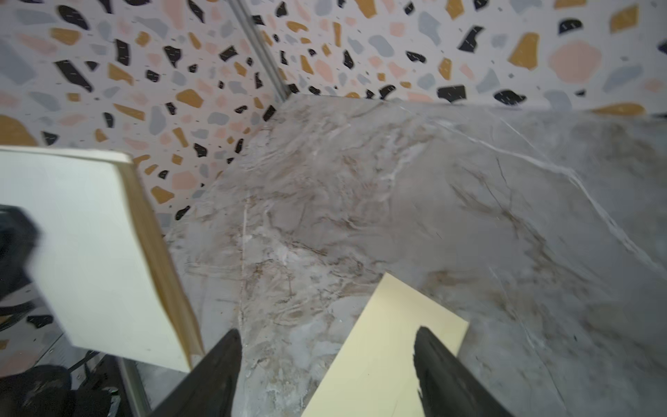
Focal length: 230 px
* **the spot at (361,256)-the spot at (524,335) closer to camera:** The spot at (524,335).
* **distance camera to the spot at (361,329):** 0.312 metres.
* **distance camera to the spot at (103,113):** 0.512 metres.
